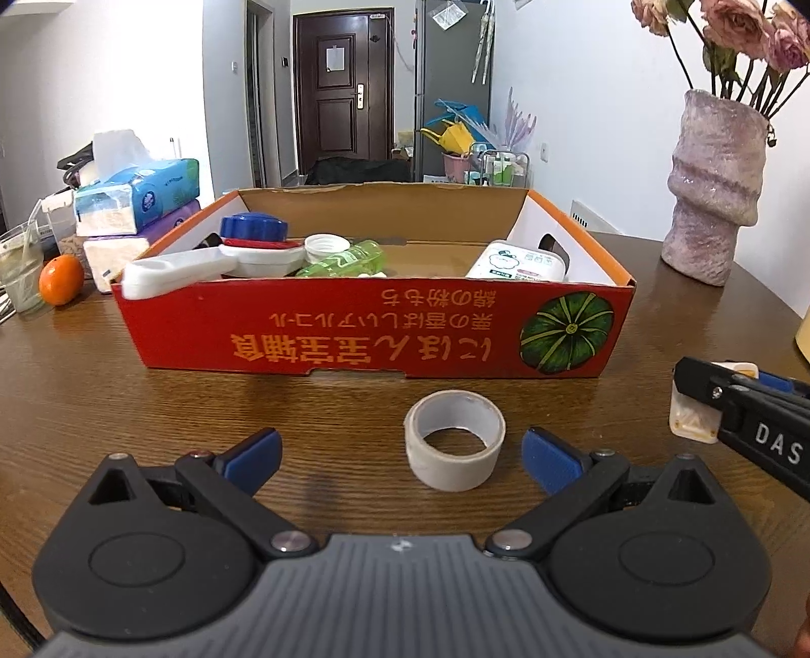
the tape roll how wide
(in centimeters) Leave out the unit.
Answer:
4.3
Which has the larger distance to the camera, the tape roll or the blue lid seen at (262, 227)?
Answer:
blue lid
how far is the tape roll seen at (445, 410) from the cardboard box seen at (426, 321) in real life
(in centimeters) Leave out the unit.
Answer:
4.8
